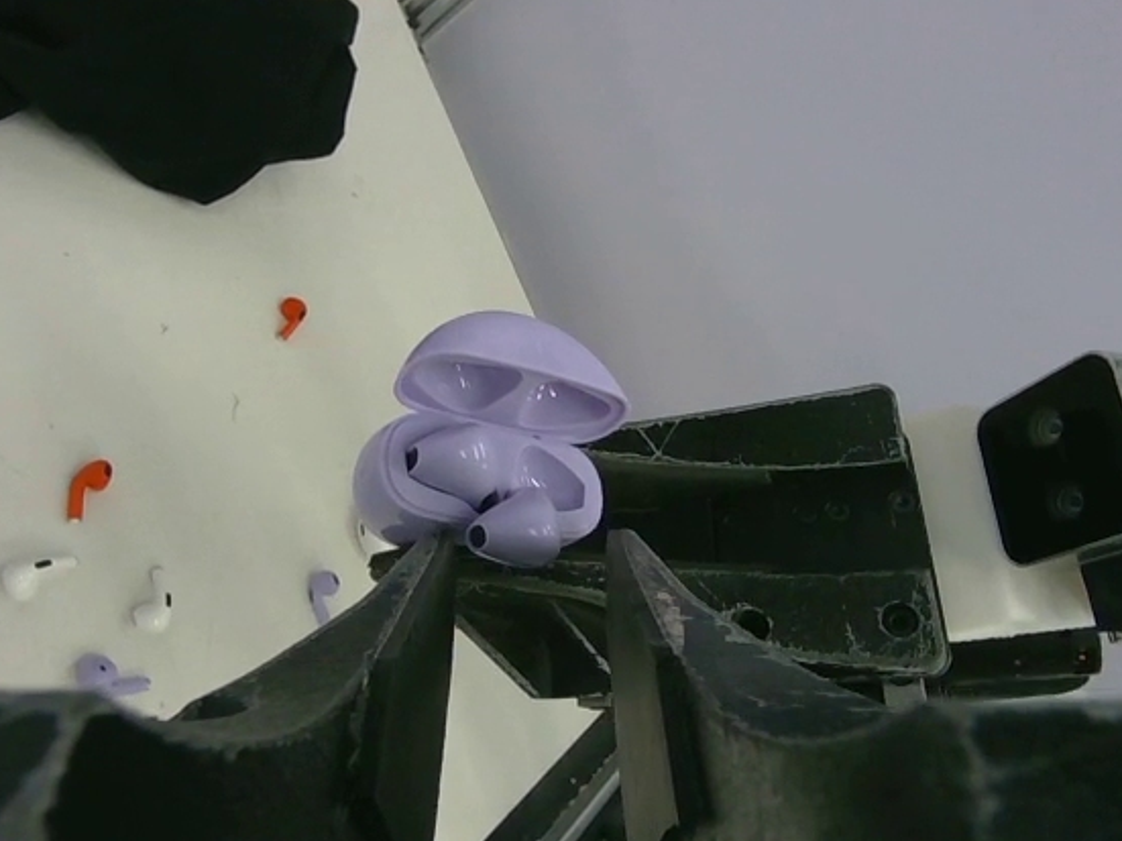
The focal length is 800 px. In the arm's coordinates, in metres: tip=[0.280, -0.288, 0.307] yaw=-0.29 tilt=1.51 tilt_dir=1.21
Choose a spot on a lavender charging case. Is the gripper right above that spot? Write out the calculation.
Lavender charging case: pixel (501, 389)
Going straight down, the gripper lands at: (527, 546)
Offset right in the image ≈ -0.016 m
Offset up in the image ≈ 0.022 m
Image right, in the arm's axes = (cos(yaw), sin(yaw)) = (cos(-0.29), sin(-0.29)) = (0.958, -0.286)
Image up, in the arm's axes = (-sin(yaw), cos(yaw)) = (0.286, 0.958)
Move = offset right × image right + offset up × image up = -0.016 × (0.958, -0.286) + 0.022 × (0.286, 0.958) = (-0.009, 0.026) m
Goal = tip + move = (0.280, -0.288) + (-0.009, 0.026) = (0.271, -0.262) m
Length of the move = √((-0.009)² + 0.026²) = 0.028 m
Lined up (within 0.02 m)? 0.028 ≥ 0.02, so no
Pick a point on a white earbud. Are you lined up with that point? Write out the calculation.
White earbud: pixel (23, 577)
Going straight down, the gripper lands at: (527, 546)
Offset right in the image ≈ -0.010 m
Offset up in the image ≈ 0.078 m (measured in the arm's xy plane; from this camera angle, the point appears below the landing spot)
Image right, in the arm's axes = (cos(yaw), sin(yaw)) = (cos(-0.29), sin(-0.29)) = (0.958, -0.286)
Image up, in the arm's axes = (-sin(yaw), cos(yaw)) = (0.286, 0.958)
Move = offset right × image right + offset up × image up = -0.010 × (0.958, -0.286) + 0.078 × (0.286, 0.958) = (0.013, 0.078) m
Goal = tip + move = (0.280, -0.288) + (0.013, 0.078) = (0.293, -0.210) m
Length of the move = √(0.013² + 0.078²) = 0.079 m
Lined up (within 0.02 m)? 0.079 ≥ 0.02, so no
